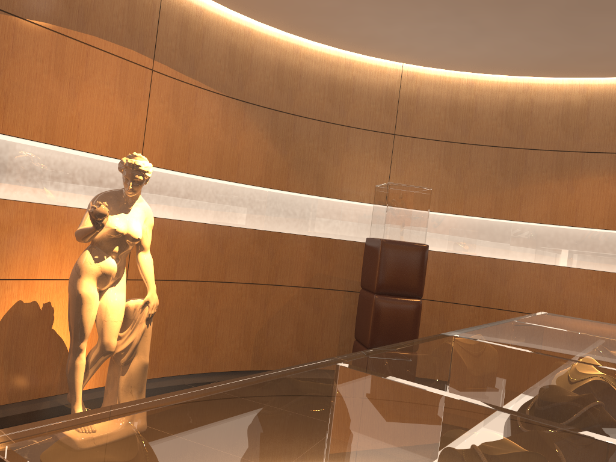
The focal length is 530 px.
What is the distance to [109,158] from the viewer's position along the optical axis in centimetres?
398

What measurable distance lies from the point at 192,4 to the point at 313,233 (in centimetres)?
234

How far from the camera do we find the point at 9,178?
134 inches

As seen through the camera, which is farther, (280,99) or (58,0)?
(280,99)

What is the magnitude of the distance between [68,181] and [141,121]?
0.77 meters

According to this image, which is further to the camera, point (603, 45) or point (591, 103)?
point (591, 103)

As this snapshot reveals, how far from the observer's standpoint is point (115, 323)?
133 inches

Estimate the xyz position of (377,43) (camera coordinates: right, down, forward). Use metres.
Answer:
(0.65, -1.75, 4.98)

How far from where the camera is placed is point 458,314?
5536 millimetres

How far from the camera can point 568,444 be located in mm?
691

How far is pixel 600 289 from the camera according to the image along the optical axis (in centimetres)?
515

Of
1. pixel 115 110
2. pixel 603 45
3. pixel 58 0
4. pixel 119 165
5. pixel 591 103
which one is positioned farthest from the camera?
pixel 591 103

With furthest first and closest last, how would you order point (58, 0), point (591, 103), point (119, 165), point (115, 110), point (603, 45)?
1. point (591, 103)
2. point (603, 45)
3. point (115, 110)
4. point (58, 0)
5. point (119, 165)

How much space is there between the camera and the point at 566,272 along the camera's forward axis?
5283mm

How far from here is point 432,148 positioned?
5.57 m

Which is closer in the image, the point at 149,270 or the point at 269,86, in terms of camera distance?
the point at 149,270

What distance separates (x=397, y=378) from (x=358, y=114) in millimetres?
4756

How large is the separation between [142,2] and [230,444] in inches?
165

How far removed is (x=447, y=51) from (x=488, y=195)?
5.02 feet

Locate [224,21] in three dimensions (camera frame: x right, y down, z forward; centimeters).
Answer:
(-73, -185, 470)

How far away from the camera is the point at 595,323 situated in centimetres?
228

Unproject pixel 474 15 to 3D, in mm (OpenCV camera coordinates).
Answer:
(1300, -1681, 4170)

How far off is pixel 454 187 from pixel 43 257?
3.90 m
